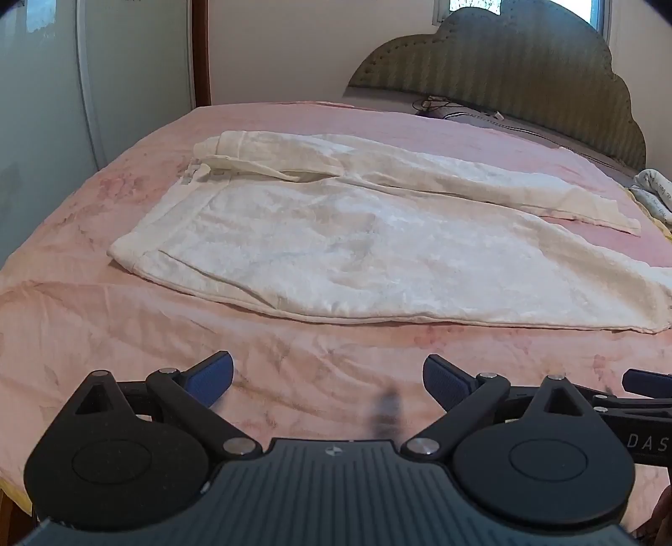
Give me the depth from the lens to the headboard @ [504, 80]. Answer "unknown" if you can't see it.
1.2 m.

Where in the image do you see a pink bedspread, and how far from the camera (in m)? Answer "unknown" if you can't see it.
[125, 336], 0.2 m

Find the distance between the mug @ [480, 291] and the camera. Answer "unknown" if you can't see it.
unknown

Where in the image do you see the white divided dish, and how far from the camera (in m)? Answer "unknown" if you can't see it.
unknown

